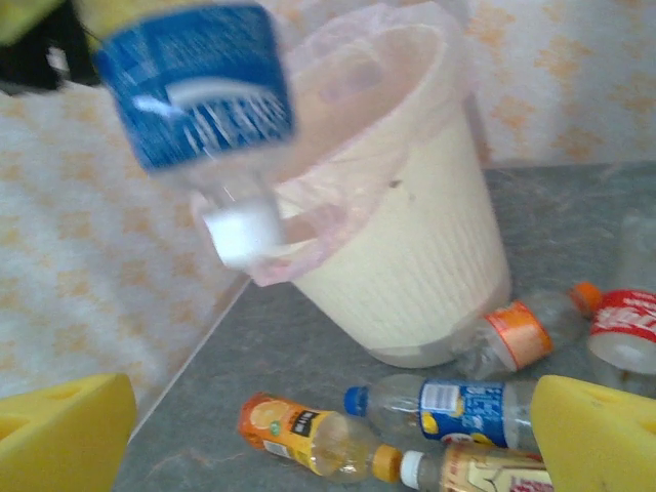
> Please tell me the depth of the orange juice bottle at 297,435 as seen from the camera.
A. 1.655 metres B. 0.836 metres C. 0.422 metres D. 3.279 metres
C.
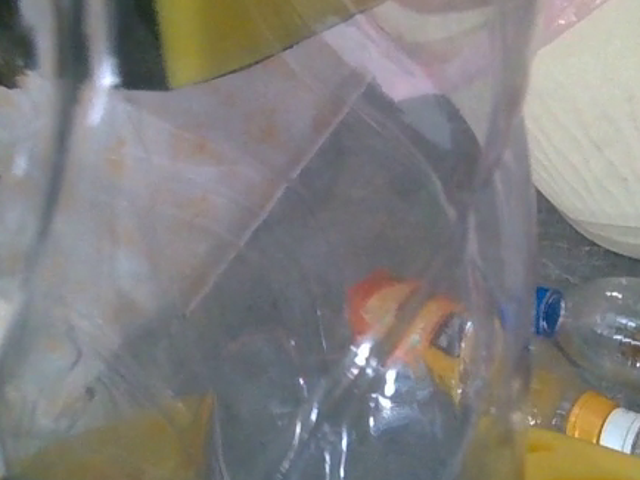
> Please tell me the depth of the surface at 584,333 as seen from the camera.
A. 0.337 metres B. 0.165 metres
A.
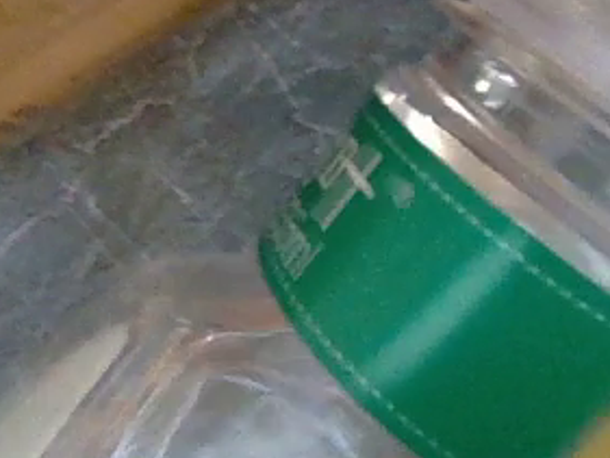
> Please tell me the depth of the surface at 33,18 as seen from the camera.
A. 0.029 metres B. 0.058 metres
B.
